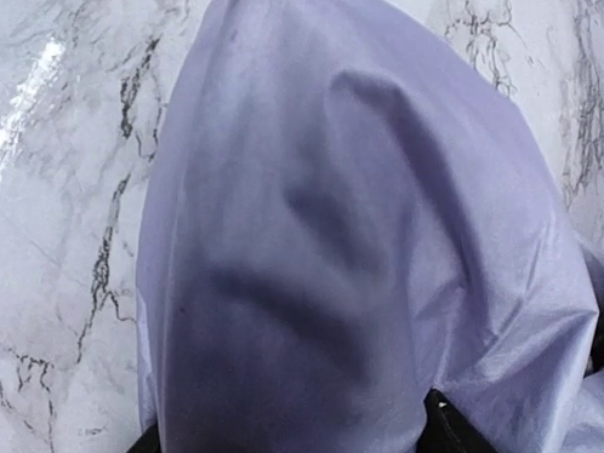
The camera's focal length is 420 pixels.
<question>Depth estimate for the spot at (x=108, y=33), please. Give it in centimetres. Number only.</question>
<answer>9.7</answer>
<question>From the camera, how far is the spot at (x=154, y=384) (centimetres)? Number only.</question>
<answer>8.9</answer>
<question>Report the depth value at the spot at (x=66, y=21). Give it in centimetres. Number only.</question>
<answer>9.1</answer>
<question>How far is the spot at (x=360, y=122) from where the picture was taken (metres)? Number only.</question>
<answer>0.105</answer>
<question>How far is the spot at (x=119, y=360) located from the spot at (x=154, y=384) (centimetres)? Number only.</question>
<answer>1.1</answer>
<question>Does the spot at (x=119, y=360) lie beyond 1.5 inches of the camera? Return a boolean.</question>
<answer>True</answer>
